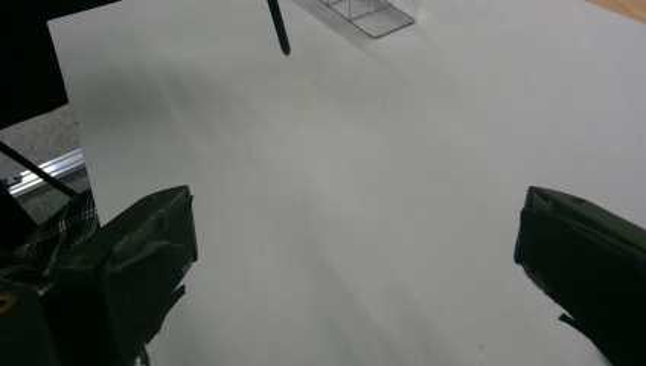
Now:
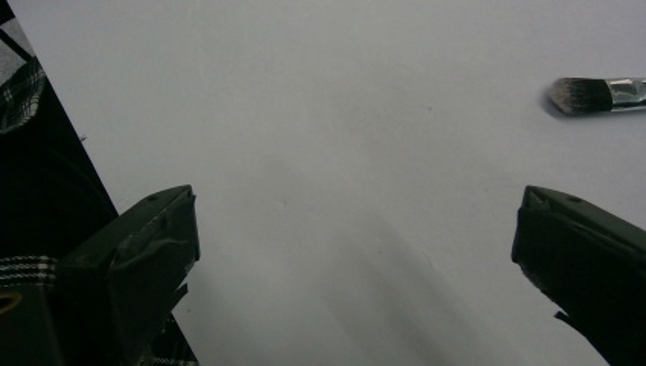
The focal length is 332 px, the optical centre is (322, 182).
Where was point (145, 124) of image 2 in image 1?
[194, 325]
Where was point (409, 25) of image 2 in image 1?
[455, 236]
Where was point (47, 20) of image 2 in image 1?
[117, 191]
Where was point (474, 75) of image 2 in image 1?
[523, 307]
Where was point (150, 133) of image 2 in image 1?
[197, 338]
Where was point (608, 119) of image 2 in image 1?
out of view
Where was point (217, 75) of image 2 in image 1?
[267, 275]
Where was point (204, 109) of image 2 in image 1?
[253, 315]
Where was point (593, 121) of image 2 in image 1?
out of view
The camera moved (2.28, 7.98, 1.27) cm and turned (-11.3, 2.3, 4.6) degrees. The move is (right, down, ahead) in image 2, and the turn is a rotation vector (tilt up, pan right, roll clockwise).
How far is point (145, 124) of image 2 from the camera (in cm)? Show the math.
Same point in image 1: (194, 325)
Lens distortion: small
Without the rotation = (194, 325) rotated by (11.3, -2.3, -4.6) degrees = (196, 264)
Shift in y = 264 - 124 = 140 px
Pixels from centre = 264 - 182 = 82 px
Depth = (focal length * move down - pixels from centre * move ahead) / shift = (332 * 7.98 - 82 * 1.27) / 140 = (2649.36 - 104.14) / 140 = 2545.22 / 140 = 18.2 cm
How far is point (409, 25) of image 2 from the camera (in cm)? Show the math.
Same point in image 1: (455, 236)
Lens distortion: small
Without the rotation = (455, 236) rotated by (11.3, -2.3, -4.6) degrees = (440, 160)
Shift in y = 160 - 25 = 135 px
Pixels from centre = 160 - 182 = -22 px
Depth = (focal length * move down - pixels from centre * move ahead) / shift = (332 * 7.98 - (-22) * 1.27) / 135 = (2649.36 - (-27.94)) / 135 = 2677.3 / 135 = 19.8 cm
